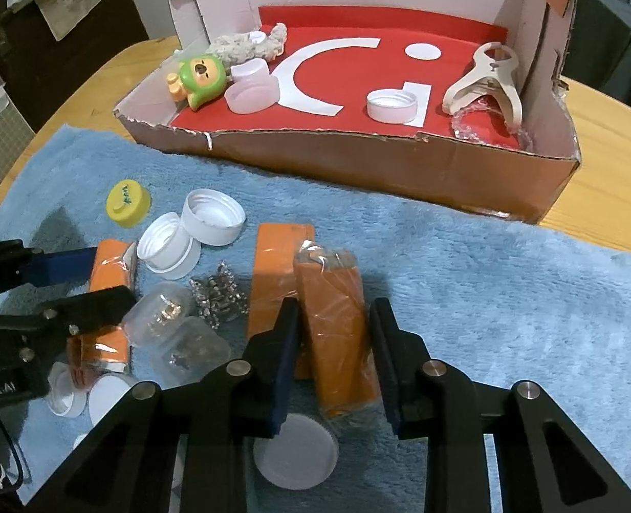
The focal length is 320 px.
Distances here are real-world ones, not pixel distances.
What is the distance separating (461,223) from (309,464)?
4.60 inches

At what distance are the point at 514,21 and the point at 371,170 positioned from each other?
8.44 inches

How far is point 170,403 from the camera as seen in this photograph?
0.070 m

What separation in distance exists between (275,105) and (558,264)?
19.2cm

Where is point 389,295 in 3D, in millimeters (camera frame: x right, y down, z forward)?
(29, 16, 122)

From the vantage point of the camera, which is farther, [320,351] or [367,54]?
[367,54]

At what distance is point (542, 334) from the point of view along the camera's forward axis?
10.5cm

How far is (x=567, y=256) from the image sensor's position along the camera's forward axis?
0.111m

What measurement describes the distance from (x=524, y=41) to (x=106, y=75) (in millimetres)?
513

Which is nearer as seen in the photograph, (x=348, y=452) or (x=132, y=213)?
(x=348, y=452)

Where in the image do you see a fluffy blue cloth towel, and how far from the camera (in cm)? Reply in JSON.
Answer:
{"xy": [541, 311], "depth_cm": 10.8}

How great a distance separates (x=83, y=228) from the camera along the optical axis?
0.178 m

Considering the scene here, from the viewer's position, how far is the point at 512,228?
125 mm

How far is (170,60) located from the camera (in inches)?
7.58

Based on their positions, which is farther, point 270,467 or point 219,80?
point 219,80

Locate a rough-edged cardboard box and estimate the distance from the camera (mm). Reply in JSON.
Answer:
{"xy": [336, 162], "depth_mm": 134}

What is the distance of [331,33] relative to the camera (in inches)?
9.10

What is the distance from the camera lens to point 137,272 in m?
0.146

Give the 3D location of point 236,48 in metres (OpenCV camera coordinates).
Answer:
(-0.066, -0.161, 0.203)
